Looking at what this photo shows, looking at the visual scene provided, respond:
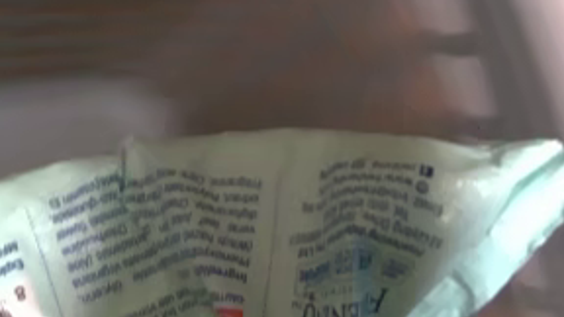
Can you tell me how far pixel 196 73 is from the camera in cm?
40.3

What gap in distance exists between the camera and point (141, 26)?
1.134ft

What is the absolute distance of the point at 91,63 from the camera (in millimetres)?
373

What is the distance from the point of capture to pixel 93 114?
392 millimetres

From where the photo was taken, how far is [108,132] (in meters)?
0.393

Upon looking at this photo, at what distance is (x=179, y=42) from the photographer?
0.372 meters

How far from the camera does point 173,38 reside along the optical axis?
0.368 metres
